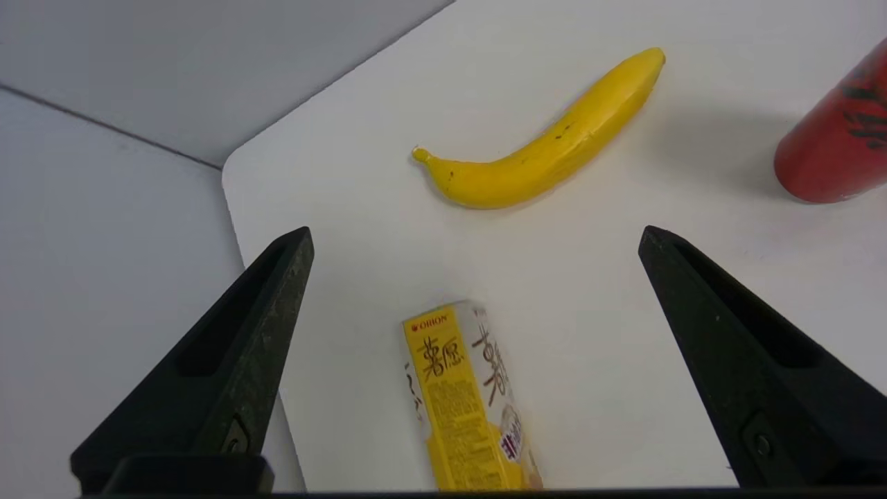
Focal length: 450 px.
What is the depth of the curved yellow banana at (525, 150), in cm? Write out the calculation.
Real size ≈ 16.6 cm
Edge pixels: (438, 188), (646, 99)
Size in the image = √((646 - 438)² + (188 - 99)²) = 226 px
Distance from the camera = focal length · real size / size in the image = 450 · 16.6 / 226 = 33.1 cm
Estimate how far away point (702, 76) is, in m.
0.329
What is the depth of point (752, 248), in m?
0.300
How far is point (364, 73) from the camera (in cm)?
45.1
